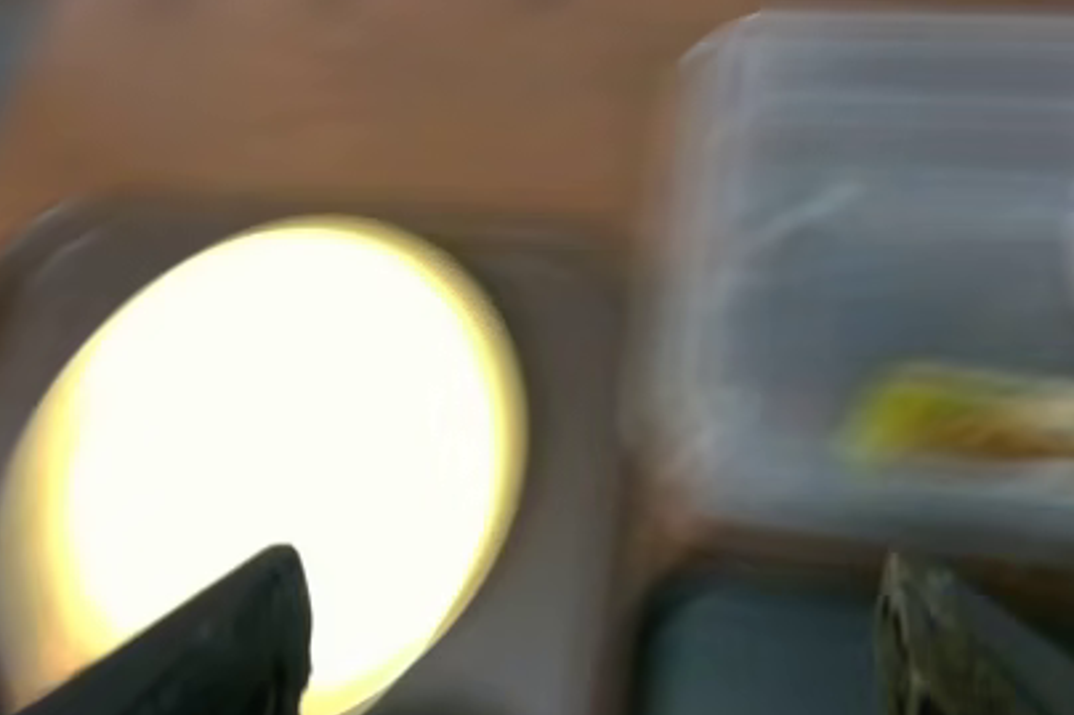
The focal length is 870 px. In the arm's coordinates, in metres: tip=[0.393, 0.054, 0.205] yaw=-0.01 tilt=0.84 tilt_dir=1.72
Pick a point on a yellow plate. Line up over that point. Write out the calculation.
Yellow plate: pixel (285, 405)
Going straight down, the gripper lands at: (692, 654)
Gap right in the image ≈ -0.156 m
Gap up in the image ≈ 0.089 m
Image right, in the arm's axes = (cos(yaw), sin(yaw)) = (cos(-0.01), sin(-0.01)) = (1.000, -0.010)
Image up, in the arm's axes = (-sin(yaw), cos(yaw)) = (0.010, 1.000)
Move = gap right × image right + gap up × image up = -0.156 × (1.000, -0.010) + 0.089 × (0.010, 1.000) = (-0.155, 0.091) m
New position = tip + move = (0.393, 0.054) + (-0.155, 0.091) = (0.238, 0.145) m
Length of the move = √((-0.155)² + 0.091²) = 0.180 m
Lined up before moving (within 0.02 m)? 0.180 ≥ 0.02, so no
